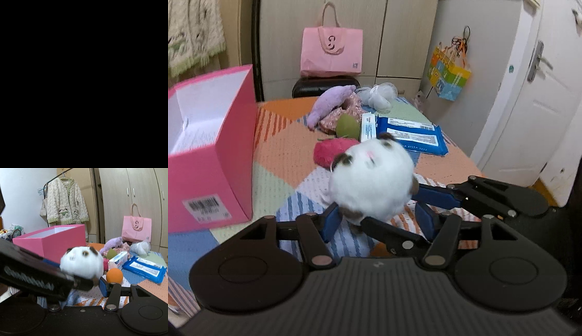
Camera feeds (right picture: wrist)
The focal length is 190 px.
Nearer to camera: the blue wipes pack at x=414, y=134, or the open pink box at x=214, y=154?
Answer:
the open pink box
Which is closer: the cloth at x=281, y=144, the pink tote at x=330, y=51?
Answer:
the cloth
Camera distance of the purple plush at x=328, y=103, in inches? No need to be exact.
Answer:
13 inches
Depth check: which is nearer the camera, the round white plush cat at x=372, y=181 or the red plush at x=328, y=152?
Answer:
the round white plush cat
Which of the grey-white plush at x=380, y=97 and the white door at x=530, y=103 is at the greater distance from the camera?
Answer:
the white door
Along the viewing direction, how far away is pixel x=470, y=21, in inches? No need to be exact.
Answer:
28 inches
